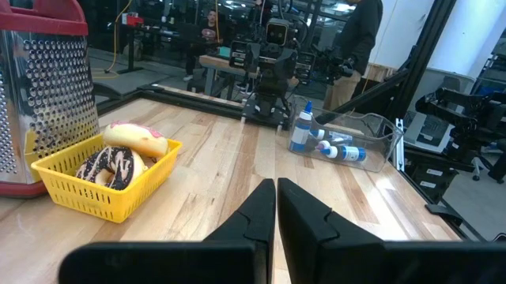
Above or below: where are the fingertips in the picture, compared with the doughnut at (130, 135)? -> The fingertips appear below the doughnut at (130, 135) in the picture.
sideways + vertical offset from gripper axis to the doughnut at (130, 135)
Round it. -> Move 17 centimetres left and 4 centimetres down.
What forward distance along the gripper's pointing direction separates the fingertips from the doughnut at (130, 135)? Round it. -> The doughnut at (130, 135): 21 centimetres.
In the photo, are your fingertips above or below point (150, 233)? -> In the photo, the fingertips are above point (150, 233).
